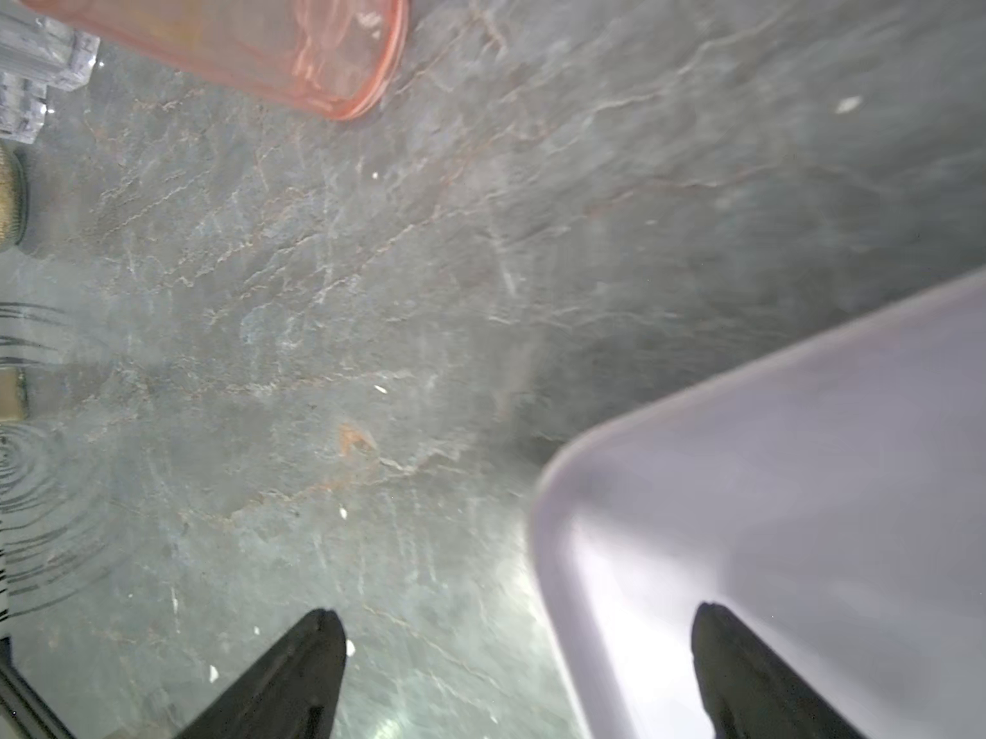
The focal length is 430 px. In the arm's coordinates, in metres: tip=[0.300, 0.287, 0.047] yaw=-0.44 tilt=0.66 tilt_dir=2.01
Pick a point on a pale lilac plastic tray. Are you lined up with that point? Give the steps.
Pale lilac plastic tray: pixel (891, 487)
Where the gripper would land, going straight down: (575, 559)
Gap right in the image ≈ 0.070 m
Gap up in the image ≈ 0.030 m
Image right, in the arm's axes = (cos(yaw), sin(yaw)) = (cos(-0.44), sin(-0.44)) = (0.905, -0.426)
Image up, in the arm's axes = (-sin(yaw), cos(yaw)) = (0.426, 0.905)
Move = gap right × image right + gap up × image up = 0.070 × (0.905, -0.426) + 0.030 × (0.426, 0.905) = (0.076, -0.003) m
Goal = tip + move = (0.300, 0.287) + (0.076, -0.003) = (0.376, 0.284) m
Distance to move = √(0.076² + (-0.003)²) = 0.076 m
Lined up (within 0.02 m)? 0.076 ≥ 0.02, so no
